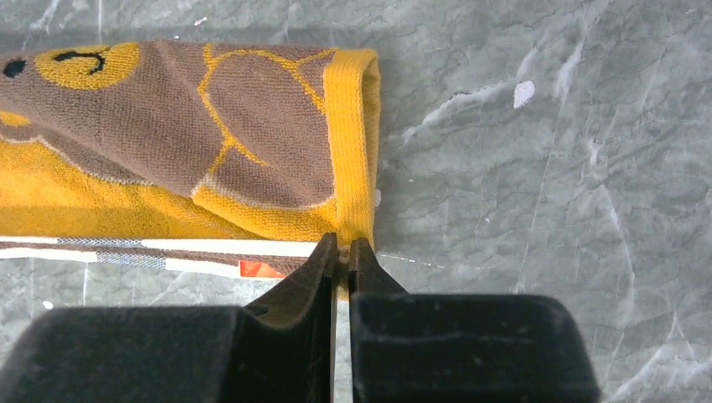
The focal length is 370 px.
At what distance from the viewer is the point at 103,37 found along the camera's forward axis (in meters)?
0.180

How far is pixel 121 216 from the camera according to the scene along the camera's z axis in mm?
191

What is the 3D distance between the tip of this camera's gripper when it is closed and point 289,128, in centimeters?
5.6

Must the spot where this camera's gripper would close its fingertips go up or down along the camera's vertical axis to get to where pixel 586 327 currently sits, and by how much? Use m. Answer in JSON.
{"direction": "down", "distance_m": 0.039}

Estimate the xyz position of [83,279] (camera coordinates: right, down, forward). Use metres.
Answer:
(-0.170, 0.048, 0.219)

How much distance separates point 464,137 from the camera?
155 mm

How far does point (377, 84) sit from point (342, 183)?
1.73 inches

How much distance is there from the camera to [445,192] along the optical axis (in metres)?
0.162

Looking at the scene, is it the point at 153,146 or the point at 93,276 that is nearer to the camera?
the point at 153,146

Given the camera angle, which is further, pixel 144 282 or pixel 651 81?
pixel 144 282

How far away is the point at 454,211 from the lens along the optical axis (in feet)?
0.535

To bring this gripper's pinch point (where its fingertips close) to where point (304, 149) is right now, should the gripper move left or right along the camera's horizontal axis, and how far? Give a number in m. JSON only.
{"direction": "left", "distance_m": 0.020}

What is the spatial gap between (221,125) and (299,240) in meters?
0.063

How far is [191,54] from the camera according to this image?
6.29 inches

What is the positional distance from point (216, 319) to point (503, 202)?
0.477ft

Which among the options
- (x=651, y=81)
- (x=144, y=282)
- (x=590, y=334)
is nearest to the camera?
(x=651, y=81)

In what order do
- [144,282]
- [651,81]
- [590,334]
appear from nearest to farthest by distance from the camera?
[651,81] → [590,334] → [144,282]

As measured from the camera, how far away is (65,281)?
0.223 meters

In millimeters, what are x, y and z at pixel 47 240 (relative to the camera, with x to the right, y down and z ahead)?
(-175, 23, 200)

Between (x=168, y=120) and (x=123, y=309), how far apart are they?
15.5 centimetres

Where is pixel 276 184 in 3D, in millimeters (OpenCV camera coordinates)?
(-39, -7, 167)

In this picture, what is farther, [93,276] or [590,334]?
[93,276]

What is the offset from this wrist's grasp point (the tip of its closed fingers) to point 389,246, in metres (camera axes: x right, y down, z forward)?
(0.018, 0.003, 0.024)

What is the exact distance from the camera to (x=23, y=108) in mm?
175

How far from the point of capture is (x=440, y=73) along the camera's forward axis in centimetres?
15.2

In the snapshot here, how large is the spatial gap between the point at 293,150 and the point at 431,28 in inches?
3.02
